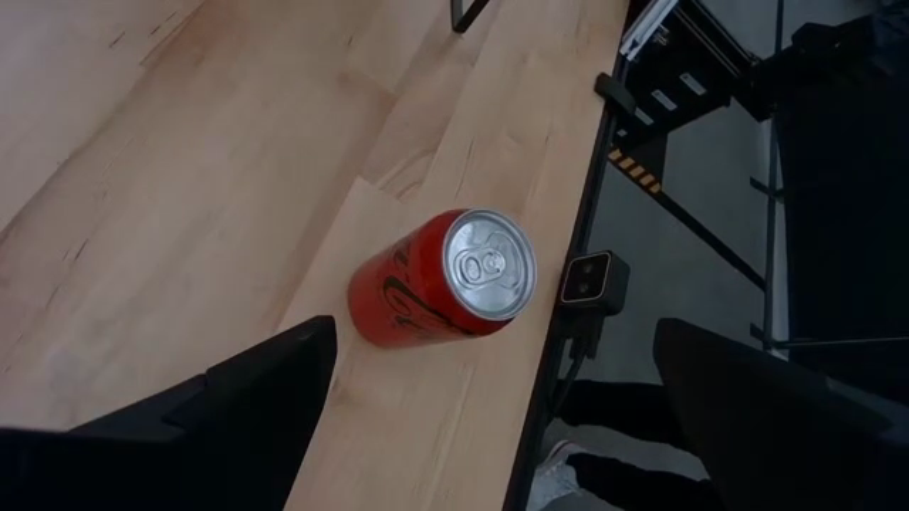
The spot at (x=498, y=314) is 12.4 cm above the table.
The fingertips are 20.7 cm off the table.
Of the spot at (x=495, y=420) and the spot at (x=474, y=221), the spot at (x=495, y=420) is lower.
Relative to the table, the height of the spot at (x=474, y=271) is 12.3 cm.
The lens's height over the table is 29.8 cm.
